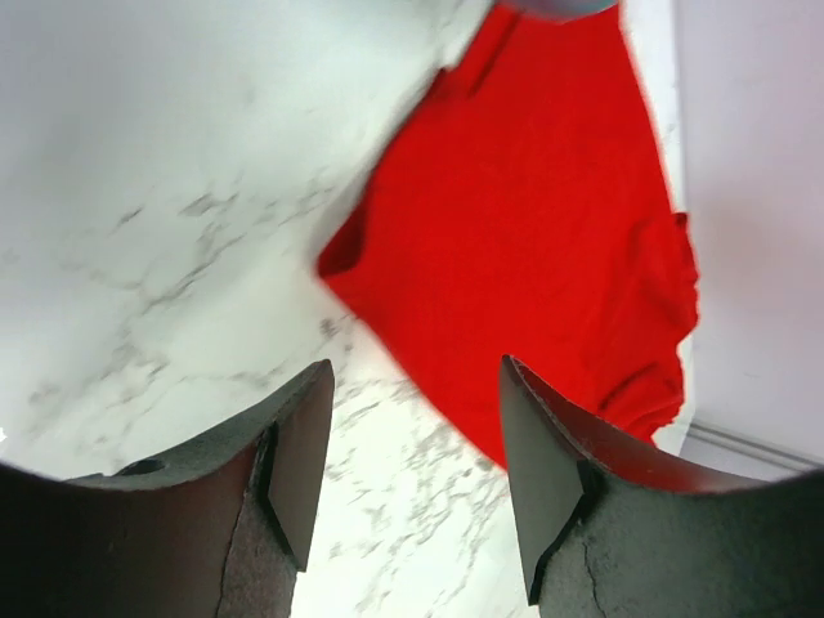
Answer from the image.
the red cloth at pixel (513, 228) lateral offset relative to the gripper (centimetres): right by 5.8
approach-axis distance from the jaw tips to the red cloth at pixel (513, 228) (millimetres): 149
